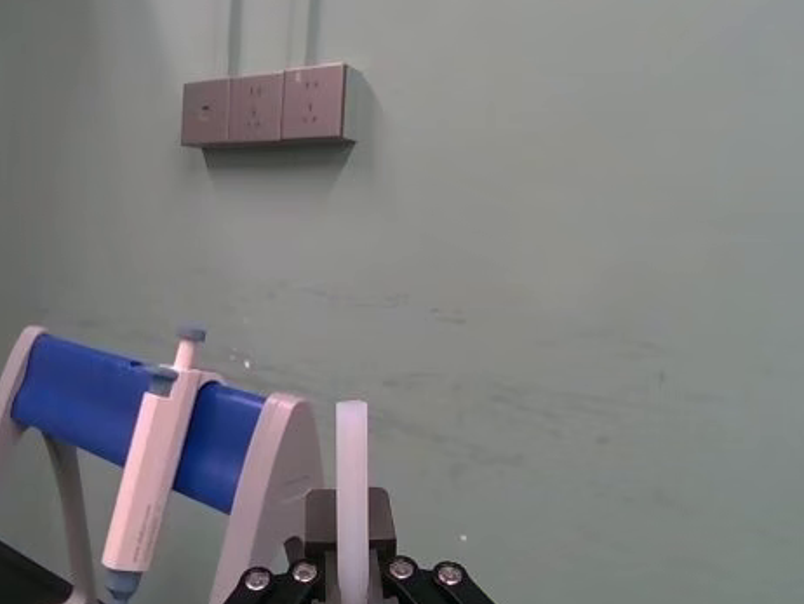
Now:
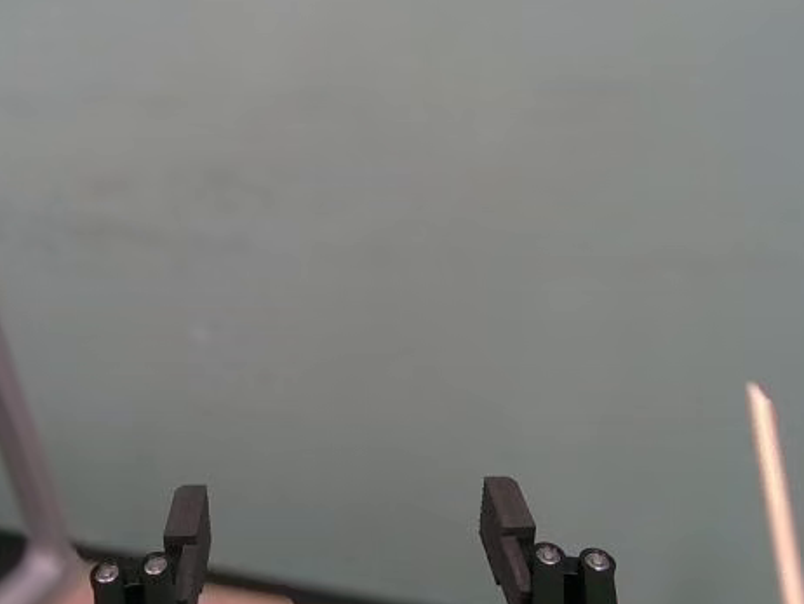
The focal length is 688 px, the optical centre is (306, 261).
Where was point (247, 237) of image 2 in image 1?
[526, 457]
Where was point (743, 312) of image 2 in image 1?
out of view
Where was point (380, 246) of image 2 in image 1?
[669, 494]
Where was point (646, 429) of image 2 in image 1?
out of view
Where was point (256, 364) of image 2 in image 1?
[520, 587]
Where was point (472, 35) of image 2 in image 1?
[792, 296]
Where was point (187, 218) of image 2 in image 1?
[467, 427]
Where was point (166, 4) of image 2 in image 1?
[471, 233]
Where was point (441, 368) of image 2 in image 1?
out of view
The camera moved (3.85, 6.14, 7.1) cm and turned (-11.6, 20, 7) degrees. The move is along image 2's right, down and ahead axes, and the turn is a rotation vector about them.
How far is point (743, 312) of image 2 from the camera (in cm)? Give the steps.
In image 1: out of view, so can't triangulate
Depth ~ 58.1 cm
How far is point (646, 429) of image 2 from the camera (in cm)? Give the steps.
In image 1: out of view, so can't triangulate
Depth ~ 62.2 cm
